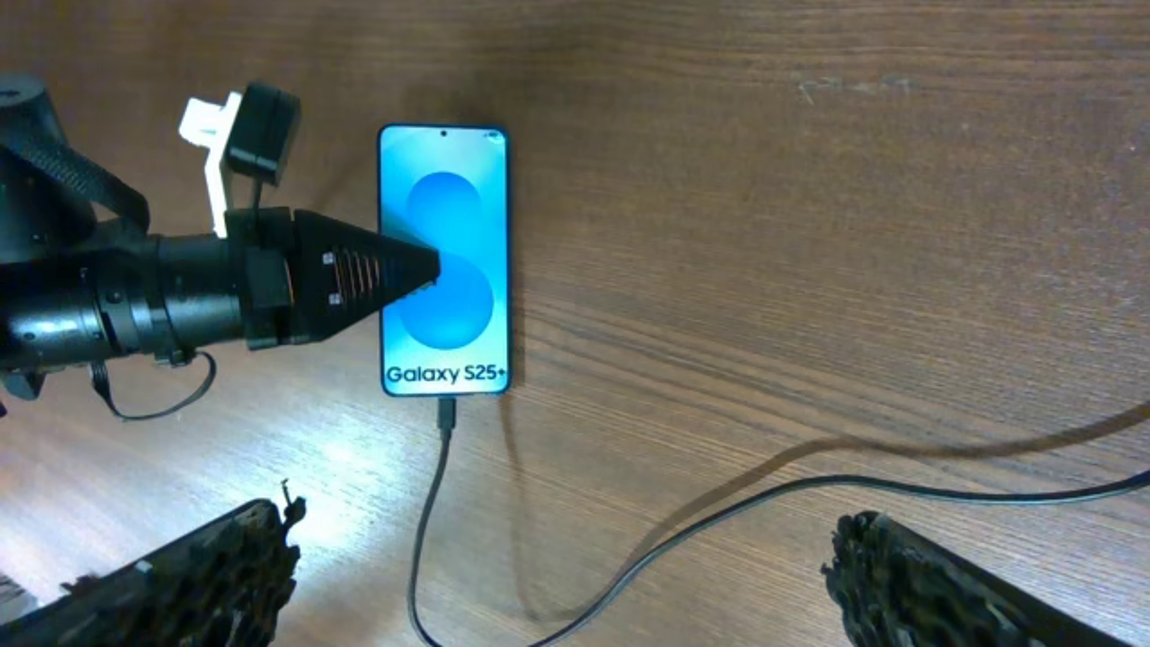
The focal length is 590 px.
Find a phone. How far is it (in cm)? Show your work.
Pixel: (444, 207)
Opposite edges: (443, 125), (447, 393)
Span in the image = √((447 − 443)² + (393 − 125)²) = 268 px
Actual span ≈ 15.7 cm
Distance = focal length × actual span / span in the image = 590 × 15.7 / 268 = 34.6 cm
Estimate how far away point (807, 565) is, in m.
0.286
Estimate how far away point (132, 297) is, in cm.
26.4
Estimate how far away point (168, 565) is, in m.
0.069
